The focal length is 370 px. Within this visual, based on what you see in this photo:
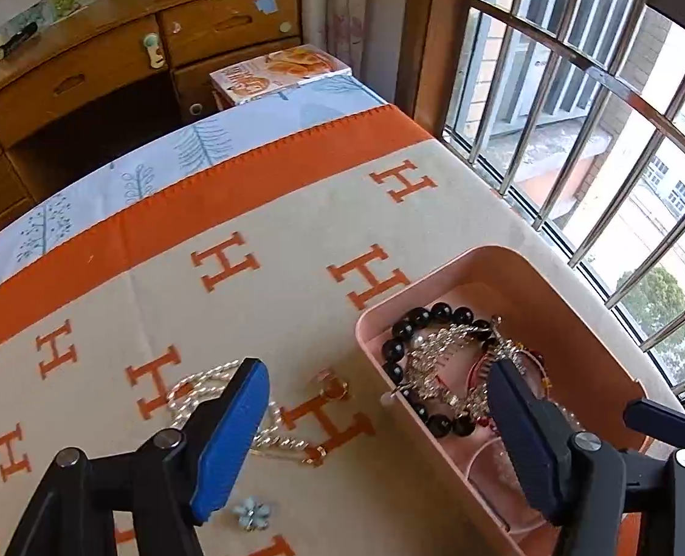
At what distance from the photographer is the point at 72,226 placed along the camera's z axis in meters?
0.315

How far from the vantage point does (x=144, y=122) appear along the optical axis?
81.4 cm

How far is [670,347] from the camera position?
48.7 centimetres

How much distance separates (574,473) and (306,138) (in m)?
0.370

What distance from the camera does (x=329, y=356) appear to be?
0.806ft

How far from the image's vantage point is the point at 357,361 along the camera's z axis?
0.244 m

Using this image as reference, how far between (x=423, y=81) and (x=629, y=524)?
857 millimetres

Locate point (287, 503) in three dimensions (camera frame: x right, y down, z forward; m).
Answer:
(-0.035, 0.135, 0.194)

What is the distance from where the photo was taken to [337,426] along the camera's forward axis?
22.1 cm

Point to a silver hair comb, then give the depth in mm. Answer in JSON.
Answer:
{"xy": [430, 352], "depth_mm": 232}

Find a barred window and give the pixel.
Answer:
(679, 101)

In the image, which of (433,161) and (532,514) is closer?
(532,514)

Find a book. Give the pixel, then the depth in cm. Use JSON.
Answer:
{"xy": [279, 72], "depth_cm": 64.5}

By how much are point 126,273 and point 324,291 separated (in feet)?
0.569

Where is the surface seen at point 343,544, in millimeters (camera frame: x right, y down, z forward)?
(-3, 157, 180)

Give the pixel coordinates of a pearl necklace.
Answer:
[205,391]

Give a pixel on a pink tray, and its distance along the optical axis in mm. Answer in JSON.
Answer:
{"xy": [612, 379], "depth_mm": 192}

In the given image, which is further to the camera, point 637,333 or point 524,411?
point 637,333

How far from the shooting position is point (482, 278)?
26.6 cm

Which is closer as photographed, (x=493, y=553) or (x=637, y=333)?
(x=493, y=553)

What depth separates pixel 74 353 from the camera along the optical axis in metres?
0.242

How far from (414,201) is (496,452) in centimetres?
21.5

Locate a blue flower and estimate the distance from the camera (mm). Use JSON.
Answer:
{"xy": [251, 512], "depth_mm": 184}
